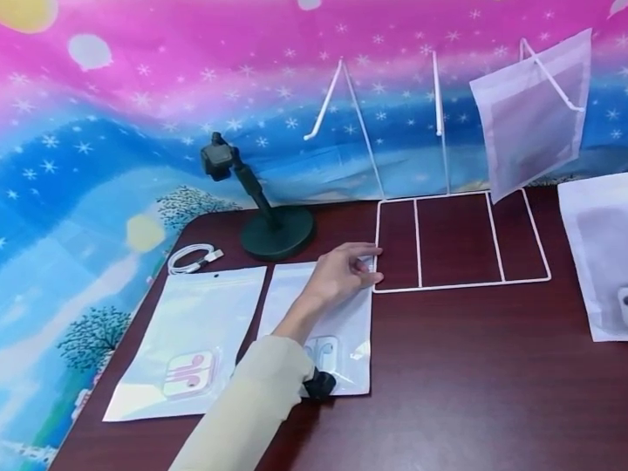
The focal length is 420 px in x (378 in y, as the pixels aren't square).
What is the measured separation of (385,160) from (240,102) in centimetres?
23.8

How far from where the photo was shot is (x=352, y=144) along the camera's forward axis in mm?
658

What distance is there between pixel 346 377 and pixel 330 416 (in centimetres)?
5.0

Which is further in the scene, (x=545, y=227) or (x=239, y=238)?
(x=239, y=238)

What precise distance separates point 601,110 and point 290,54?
0.449m

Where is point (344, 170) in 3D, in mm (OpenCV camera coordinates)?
(50, -120, 691)

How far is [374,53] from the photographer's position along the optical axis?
1.732 feet

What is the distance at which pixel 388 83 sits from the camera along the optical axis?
56.6 cm

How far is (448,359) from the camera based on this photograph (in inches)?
20.06

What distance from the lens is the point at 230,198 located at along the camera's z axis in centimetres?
80.1

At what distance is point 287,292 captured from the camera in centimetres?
65.6

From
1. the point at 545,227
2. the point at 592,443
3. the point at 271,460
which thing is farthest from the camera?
the point at 545,227

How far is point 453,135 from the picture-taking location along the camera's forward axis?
0.630m

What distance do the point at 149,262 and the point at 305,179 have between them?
0.997 ft

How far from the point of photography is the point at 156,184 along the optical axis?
2.520 feet

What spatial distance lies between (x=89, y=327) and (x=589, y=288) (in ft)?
2.208

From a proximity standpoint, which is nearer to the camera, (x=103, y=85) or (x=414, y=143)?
(x=103, y=85)

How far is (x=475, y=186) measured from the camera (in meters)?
0.675

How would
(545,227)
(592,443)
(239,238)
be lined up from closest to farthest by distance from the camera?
(592,443)
(545,227)
(239,238)

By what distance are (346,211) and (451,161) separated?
22.1 cm

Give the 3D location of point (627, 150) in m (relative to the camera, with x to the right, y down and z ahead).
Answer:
(0.475, -0.144, 0.548)

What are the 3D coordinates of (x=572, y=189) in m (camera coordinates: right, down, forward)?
(0.293, -0.058, 0.427)
